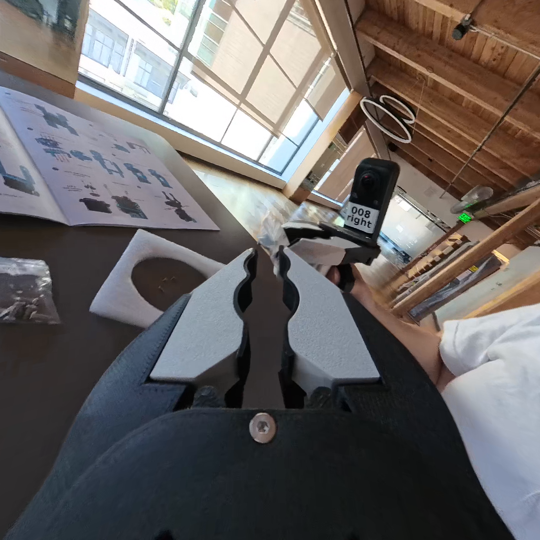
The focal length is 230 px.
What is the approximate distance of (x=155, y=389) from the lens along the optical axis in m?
0.06

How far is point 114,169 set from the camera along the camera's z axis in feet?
1.11

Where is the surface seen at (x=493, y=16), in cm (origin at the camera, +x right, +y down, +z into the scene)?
(222.8, -253.5, 226.2)

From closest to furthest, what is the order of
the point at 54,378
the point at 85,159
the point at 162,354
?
the point at 162,354
the point at 54,378
the point at 85,159

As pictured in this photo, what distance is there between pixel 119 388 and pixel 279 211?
4.94 metres

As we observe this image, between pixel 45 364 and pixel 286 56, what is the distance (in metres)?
5.27

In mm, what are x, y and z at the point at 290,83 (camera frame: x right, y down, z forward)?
(398, -3537, 4308)

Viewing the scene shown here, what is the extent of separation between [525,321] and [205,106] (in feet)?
14.90

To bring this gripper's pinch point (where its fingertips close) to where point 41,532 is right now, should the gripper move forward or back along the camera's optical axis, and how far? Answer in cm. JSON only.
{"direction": "back", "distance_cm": 11.3}

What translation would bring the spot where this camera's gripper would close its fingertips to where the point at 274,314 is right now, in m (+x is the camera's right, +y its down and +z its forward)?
(0.007, 0.077, 0.166)

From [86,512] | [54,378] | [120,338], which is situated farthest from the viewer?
[120,338]

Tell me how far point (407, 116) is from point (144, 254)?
4833 mm

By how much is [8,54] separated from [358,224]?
2994 mm

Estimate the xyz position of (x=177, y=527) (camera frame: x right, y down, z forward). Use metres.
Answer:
(-0.015, 0.043, 0.038)

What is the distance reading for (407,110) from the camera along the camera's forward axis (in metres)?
3.14

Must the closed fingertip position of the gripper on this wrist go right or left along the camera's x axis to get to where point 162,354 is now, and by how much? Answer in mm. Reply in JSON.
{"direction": "left", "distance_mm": 33}

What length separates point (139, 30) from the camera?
2563 mm

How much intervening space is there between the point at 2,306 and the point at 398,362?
0.727ft

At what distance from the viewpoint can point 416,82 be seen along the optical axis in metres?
4.48

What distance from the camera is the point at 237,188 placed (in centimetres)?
426.2

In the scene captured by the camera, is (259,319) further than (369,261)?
Yes

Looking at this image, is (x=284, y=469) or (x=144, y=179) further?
(x=144, y=179)

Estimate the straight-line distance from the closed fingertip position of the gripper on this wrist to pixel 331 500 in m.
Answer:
0.13

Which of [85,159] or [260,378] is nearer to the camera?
[260,378]

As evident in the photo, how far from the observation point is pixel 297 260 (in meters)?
0.12

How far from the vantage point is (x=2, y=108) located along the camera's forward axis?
0.28 m

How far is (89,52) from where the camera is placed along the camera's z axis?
2.45 m
